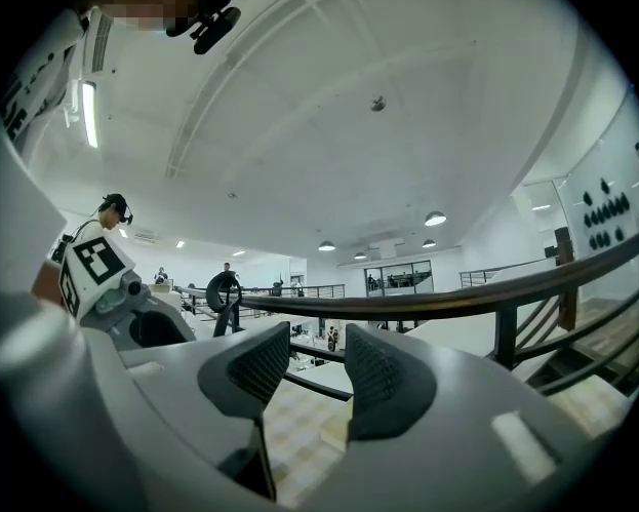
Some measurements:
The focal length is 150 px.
Prompt: Camera-to-spot at 402,140 range, in cm? Number only.
Response: 215

Prompt: is there a railing here
Response: Yes.

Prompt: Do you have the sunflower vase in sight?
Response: No.

Prompt: What's the difference between how far the spot at 313,218 is and how far the spot at 273,173 is from the camera, in cm? Number only.
Response: 156

